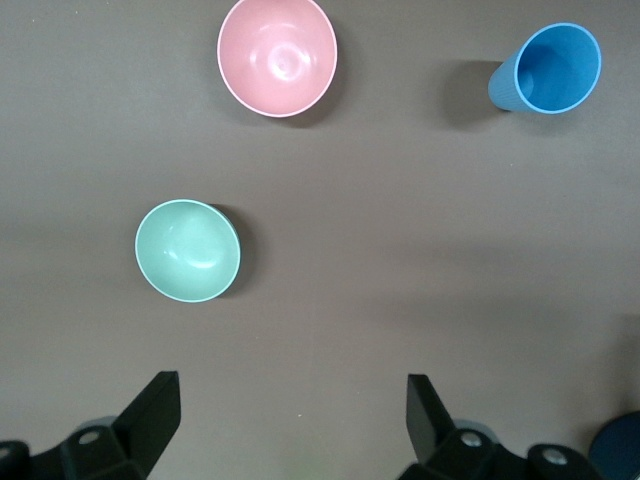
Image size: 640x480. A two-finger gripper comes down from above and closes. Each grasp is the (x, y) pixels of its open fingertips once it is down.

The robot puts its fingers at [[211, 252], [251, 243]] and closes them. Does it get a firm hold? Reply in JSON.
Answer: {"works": true}

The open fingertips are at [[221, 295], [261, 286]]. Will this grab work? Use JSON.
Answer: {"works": false, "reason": "finger_hits_object"}

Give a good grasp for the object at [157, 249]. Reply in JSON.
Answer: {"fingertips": [[161, 197], [192, 241]]}

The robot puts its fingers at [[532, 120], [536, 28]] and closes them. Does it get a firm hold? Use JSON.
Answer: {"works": true}

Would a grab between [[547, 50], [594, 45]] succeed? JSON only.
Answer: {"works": false, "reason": "slips"}

